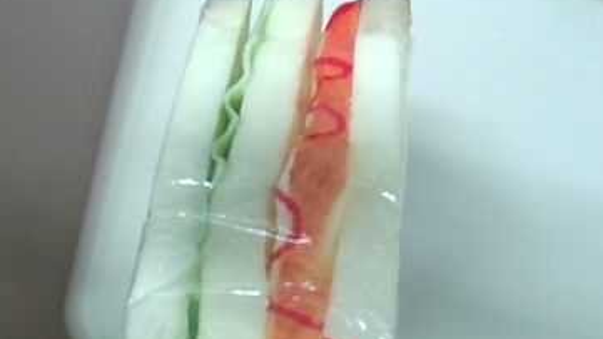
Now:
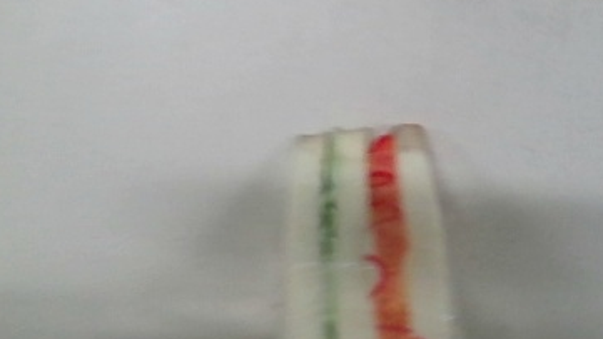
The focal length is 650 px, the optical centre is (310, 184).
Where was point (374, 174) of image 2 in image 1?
moved
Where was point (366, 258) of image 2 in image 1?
moved
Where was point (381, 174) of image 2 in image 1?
moved
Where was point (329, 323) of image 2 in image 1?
moved
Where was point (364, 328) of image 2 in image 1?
moved
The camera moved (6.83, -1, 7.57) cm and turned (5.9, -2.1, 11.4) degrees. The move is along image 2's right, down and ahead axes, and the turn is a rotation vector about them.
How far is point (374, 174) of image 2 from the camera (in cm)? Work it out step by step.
In image 1: it moved, so can't triangulate
Estimated depth ≈ 21.2 cm
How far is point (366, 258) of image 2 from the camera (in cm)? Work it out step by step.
In image 1: it moved, so can't triangulate
Estimated depth ≈ 19.5 cm
